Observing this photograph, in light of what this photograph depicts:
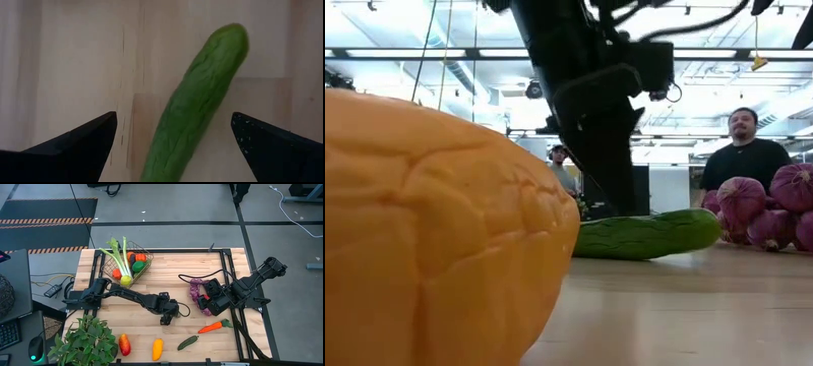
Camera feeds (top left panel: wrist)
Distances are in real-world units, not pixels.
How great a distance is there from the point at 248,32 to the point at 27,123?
0.24 metres

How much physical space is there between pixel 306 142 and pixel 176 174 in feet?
0.28

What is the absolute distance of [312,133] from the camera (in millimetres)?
135

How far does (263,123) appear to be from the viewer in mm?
88

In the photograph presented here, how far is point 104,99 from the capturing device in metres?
0.16

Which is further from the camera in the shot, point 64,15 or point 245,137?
point 64,15

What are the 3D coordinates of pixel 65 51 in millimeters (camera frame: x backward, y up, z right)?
(-173, 43, -103)

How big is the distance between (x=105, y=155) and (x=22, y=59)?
172 millimetres

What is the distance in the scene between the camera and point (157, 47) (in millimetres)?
157

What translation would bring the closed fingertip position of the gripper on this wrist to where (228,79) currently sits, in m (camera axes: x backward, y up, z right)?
(-0.008, 0.028, 0.038)

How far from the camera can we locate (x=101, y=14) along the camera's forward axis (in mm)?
168

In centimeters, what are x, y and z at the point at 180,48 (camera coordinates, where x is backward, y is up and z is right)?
(-15.4, 4.2, 1.7)

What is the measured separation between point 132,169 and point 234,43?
5.55 inches

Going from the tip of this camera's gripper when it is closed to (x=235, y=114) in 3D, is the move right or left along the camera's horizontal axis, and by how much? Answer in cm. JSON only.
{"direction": "right", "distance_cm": 3.9}

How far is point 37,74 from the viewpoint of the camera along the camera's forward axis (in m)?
0.18

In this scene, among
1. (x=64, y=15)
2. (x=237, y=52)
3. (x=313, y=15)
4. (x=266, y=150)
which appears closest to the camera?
(x=266, y=150)

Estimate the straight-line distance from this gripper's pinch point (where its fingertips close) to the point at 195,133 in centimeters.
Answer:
2.1

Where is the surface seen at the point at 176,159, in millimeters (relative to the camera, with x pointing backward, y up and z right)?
(-121, -49, 11)

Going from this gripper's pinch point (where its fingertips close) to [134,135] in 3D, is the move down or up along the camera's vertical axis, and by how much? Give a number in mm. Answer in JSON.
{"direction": "down", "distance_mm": 22}

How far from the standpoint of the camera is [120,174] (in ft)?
0.52

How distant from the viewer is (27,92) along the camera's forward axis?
179mm

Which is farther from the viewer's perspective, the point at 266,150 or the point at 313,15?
the point at 313,15

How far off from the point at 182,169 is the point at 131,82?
90mm

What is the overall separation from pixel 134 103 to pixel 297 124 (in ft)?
0.47

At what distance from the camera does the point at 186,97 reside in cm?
12.0

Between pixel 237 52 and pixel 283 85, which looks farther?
pixel 283 85

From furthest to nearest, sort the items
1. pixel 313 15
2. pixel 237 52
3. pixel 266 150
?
pixel 313 15 → pixel 237 52 → pixel 266 150
